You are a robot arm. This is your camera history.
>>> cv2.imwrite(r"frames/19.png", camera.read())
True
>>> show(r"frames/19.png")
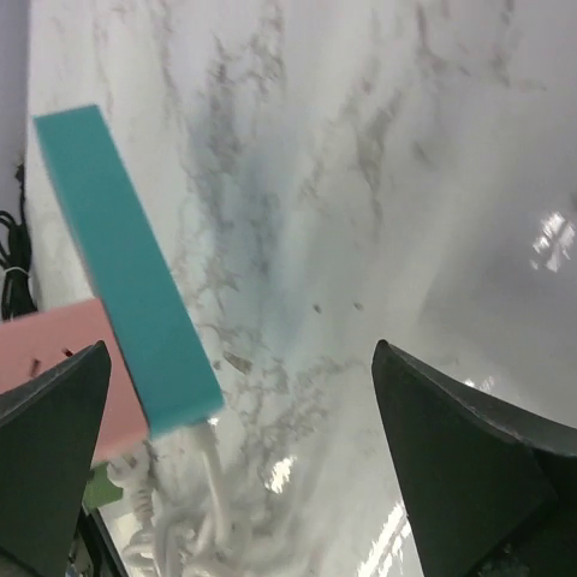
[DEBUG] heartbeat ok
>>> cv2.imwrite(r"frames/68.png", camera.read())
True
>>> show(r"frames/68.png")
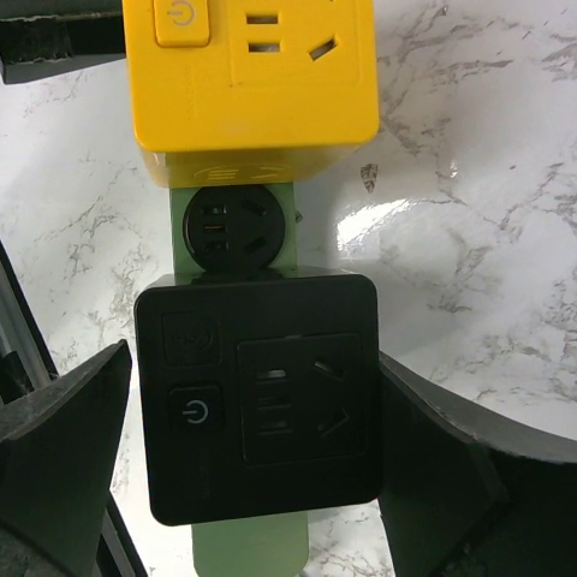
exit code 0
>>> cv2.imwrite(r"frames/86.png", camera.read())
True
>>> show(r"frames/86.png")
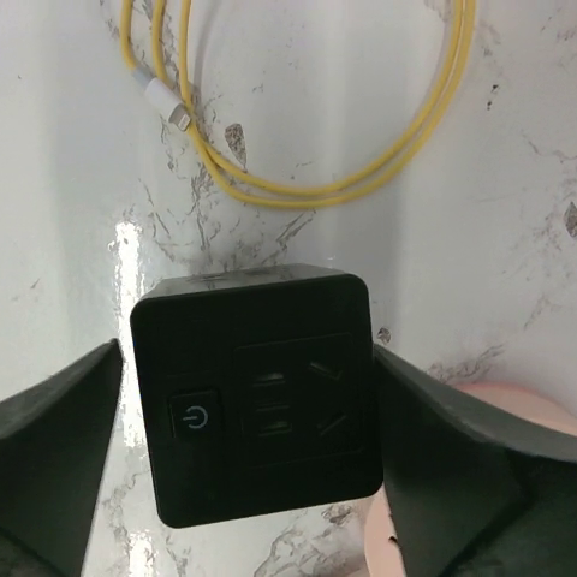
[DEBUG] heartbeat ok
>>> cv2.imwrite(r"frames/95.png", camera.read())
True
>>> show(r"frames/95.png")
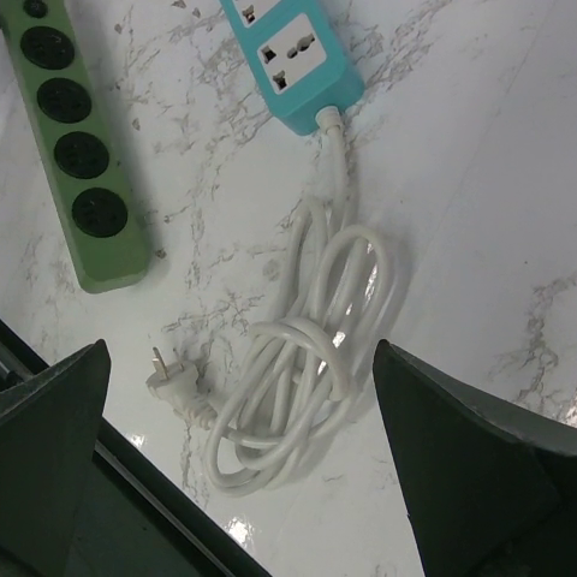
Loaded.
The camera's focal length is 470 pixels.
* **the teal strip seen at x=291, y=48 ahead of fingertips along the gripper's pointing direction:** 189 millimetres.
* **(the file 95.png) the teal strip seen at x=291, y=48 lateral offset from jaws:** 28 millimetres right.
